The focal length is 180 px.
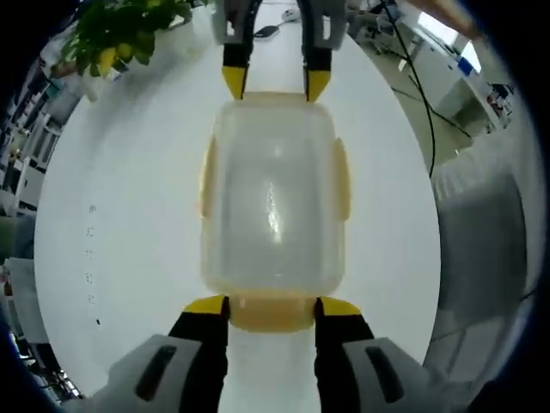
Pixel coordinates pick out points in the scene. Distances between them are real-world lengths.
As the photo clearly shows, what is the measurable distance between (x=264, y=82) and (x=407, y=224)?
0.33m

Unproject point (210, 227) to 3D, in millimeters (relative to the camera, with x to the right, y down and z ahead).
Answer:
(-71, 16, 202)

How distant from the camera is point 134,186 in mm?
218

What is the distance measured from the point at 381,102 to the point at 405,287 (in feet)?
1.06

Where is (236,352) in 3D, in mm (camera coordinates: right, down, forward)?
(-43, 169, 170)

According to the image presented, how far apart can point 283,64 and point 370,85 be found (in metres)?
0.19

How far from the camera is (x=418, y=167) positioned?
0.22 m

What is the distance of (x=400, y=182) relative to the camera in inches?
8.57

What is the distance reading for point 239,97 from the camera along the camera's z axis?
5.53 inches

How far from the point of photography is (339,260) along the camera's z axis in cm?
19.3

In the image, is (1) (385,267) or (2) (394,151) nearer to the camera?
(1) (385,267)

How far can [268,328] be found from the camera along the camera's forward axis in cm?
10.3

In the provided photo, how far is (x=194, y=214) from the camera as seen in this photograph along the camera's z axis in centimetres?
20.8

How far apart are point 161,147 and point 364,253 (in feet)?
1.07

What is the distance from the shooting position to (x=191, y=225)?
20.5 centimetres

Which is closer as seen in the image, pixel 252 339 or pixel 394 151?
pixel 252 339

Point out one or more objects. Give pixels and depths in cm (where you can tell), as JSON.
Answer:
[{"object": "end latch", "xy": [271, 315], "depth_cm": 10.4}, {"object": "leafy plant", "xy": [120, 39]}, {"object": "clear plastic food container", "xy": [275, 198]}, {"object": "black cable", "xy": [426, 103]}, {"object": "white table", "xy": [129, 215], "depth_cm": 20.8}]

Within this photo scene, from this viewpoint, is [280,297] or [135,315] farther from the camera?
[135,315]
